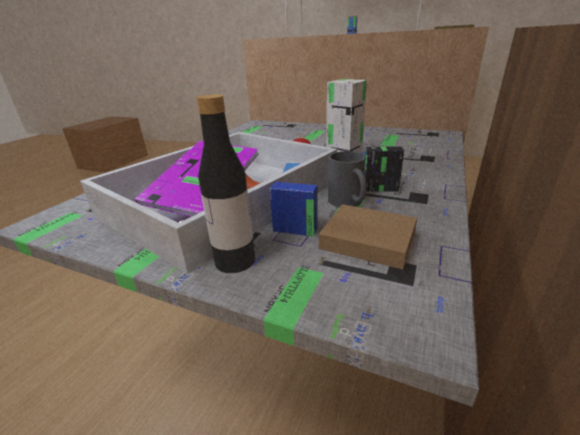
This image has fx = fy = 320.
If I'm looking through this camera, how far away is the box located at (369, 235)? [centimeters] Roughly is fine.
47

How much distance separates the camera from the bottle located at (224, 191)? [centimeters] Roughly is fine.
39

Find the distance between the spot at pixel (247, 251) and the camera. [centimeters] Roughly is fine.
45

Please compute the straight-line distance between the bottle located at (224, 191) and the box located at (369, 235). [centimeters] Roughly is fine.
22

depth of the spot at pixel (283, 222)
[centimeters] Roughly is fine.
53

